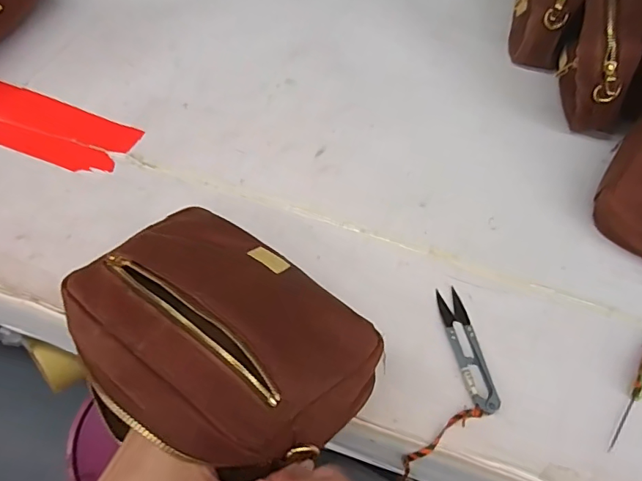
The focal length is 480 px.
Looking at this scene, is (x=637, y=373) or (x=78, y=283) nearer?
(x=78, y=283)

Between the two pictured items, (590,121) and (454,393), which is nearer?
(454,393)

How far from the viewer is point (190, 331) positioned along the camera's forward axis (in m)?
0.259

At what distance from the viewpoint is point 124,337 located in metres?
0.261

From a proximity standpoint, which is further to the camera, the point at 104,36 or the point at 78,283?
the point at 104,36

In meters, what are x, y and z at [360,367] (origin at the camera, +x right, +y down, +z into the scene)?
(0.024, 0.076, 0.285)

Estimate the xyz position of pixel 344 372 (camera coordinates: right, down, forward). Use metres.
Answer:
(0.014, 0.076, 0.275)

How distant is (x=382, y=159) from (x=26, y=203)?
0.322m

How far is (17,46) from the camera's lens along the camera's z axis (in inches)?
20.76

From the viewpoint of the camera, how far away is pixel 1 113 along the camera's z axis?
0.478 m

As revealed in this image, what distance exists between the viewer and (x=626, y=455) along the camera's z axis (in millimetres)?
330

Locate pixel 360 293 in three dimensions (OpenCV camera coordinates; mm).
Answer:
(33, 44, 394)

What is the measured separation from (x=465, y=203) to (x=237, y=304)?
0.264 m

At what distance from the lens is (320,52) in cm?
56.5

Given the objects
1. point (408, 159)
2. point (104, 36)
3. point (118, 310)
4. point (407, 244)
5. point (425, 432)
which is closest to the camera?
point (118, 310)

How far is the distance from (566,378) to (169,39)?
537 millimetres

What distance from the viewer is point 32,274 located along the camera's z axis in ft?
1.250

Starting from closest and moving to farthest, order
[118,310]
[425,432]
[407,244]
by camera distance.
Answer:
1. [118,310]
2. [425,432]
3. [407,244]

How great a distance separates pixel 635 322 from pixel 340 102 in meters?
0.346

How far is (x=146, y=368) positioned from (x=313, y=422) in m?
0.093

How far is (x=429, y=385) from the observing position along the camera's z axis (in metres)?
0.356

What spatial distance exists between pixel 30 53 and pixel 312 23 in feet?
1.039

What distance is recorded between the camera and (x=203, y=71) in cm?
53.8
